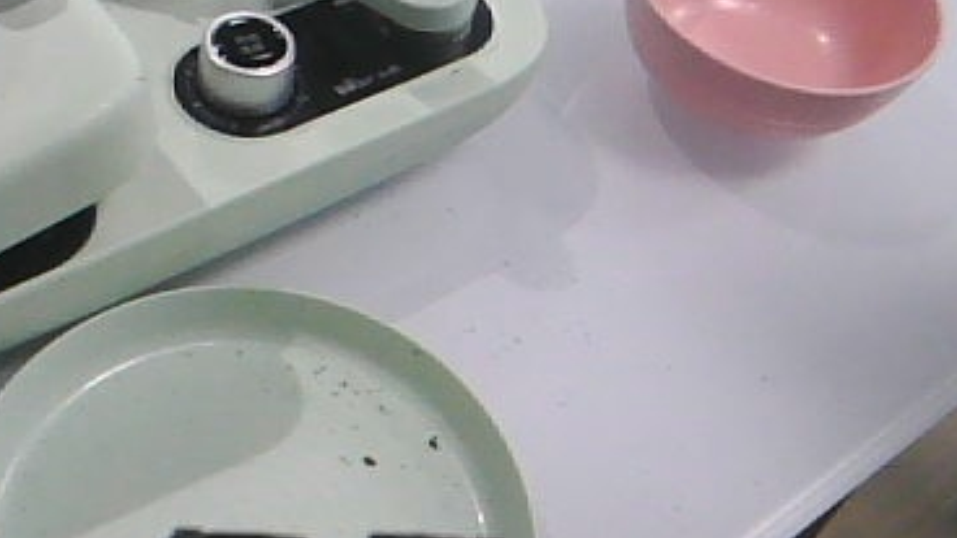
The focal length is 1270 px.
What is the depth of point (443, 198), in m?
0.518
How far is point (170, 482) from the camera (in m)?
0.423
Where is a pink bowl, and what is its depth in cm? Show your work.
Location: (781, 16)
Edge pixels: (628, 9), (940, 9)
Apparent size = 940 - 628 = 312 px
True size: about 13.4 cm
Distance from the camera = focal length * true size / apparent size = 1270 * 13.4 / 312 = 54.5 cm
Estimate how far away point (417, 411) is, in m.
0.450
